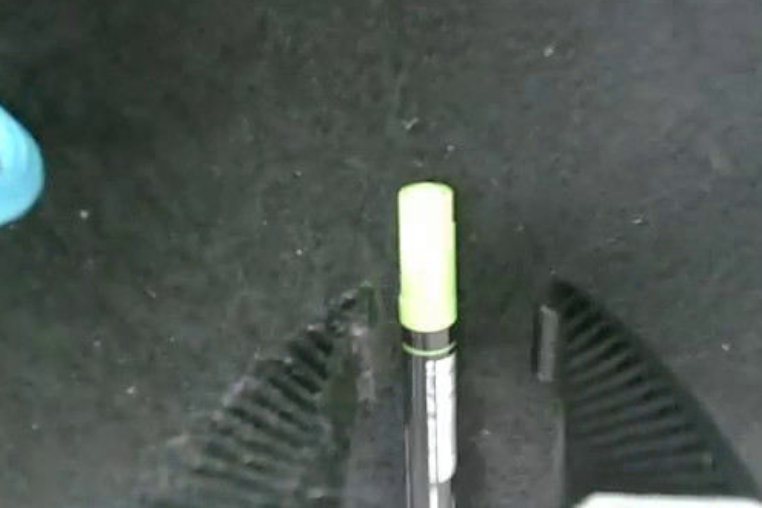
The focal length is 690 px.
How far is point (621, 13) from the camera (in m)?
0.111
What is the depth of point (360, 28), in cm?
11.2
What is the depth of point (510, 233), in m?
0.127
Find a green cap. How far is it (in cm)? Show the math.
Pixel: (427, 247)
Endpoints: (427, 182), (427, 331)
Span in the image = 331 − 182 = 149 px
Real span ≈ 2.7 cm
Distance = focal length × real span / span in the image = 690 × 2.7 / 149 = 12.5 cm
